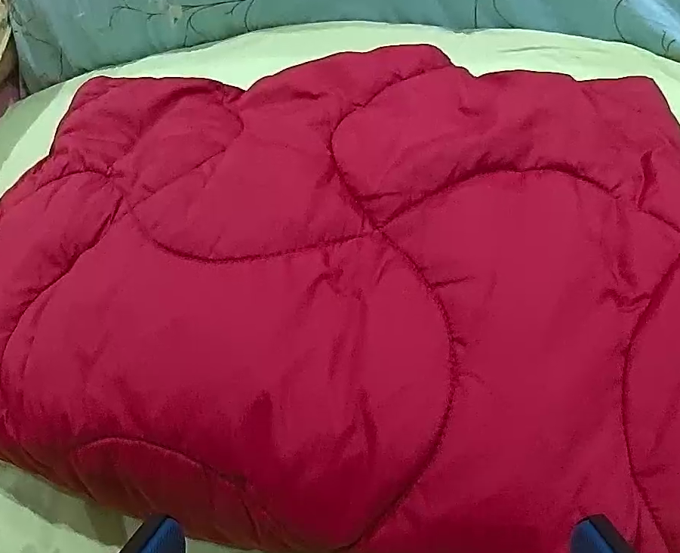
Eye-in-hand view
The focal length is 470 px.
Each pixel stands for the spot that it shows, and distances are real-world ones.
I want to know how far the spot at pixel (388, 344) is from the spot at pixel (595, 500). Round it. Don't use digits.
Three inches.

the depth at the spot at pixel (639, 223)? Round it. Don't use digits.
Seven inches.

does the camera sit more than 10 inches from the spot at pixel (388, 344)
Write 1 for yes and 0 for no.
0

Find the distance between the spot at pixel (595, 500) and the camera. Round it. Don't use digits.
Four inches.

Relative to the spot at pixel (415, 468), how far back does the spot at pixel (652, 60) sit? Round it. Don't use digits.
Thirteen inches.

What's the depth of the spot at pixel (530, 23) in this frame? Round it. Don't use digits.
Nineteen inches.

Camera distance of the spot at pixel (600, 377)? Round it. Don't use digits.
Five inches.

